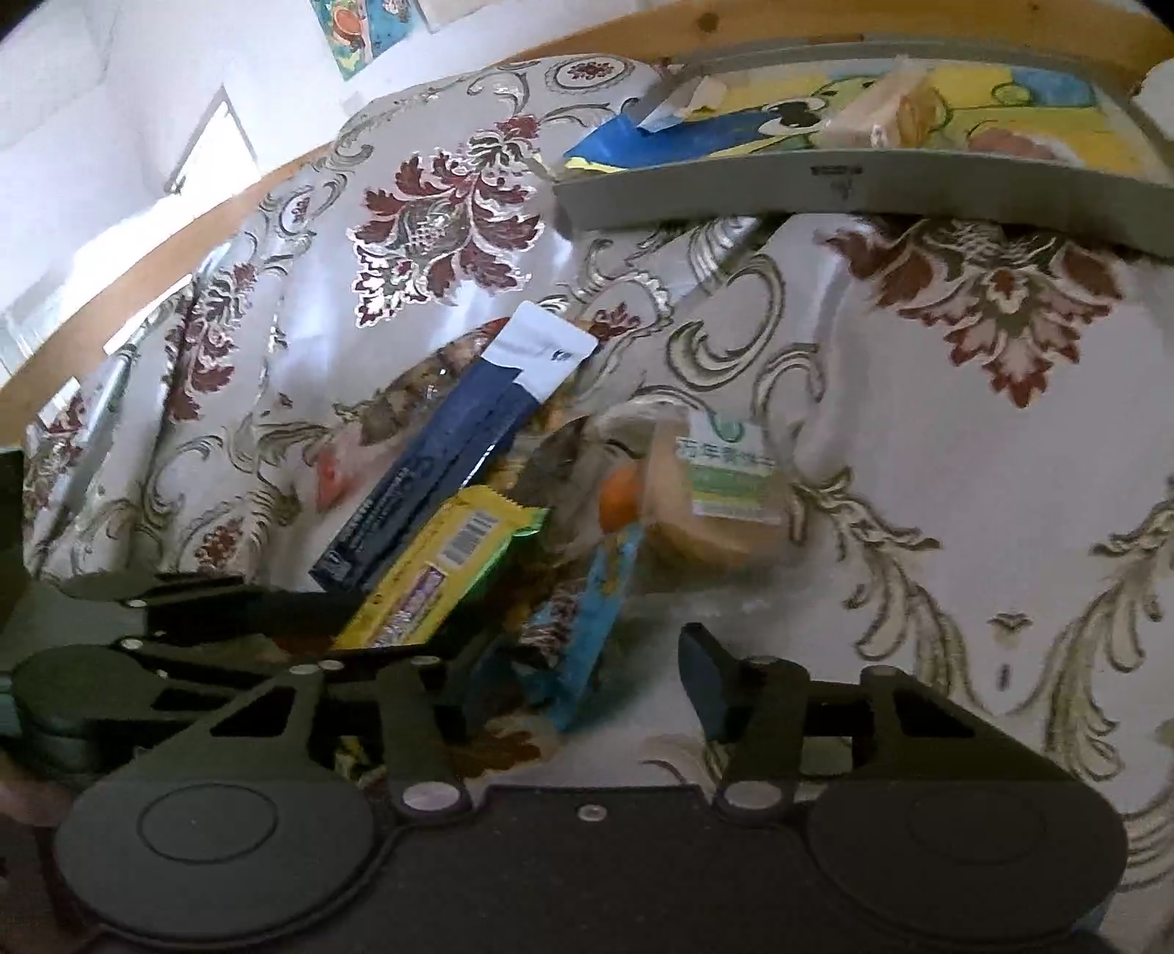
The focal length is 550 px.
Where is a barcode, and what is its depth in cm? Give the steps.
Position in the image: (478, 525)
Opposite edges: (448, 562), (489, 514)
Apparent size = sqrt((489 - 448)^2 + (562 - 514)^2) = 63 px
True size ≈ 2.3 cm
Depth = focal length * true size / apparent size = 550 * 2.3 / 63 = 20.1 cm
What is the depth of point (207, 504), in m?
0.284
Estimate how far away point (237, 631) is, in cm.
18.1
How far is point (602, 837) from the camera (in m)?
0.048
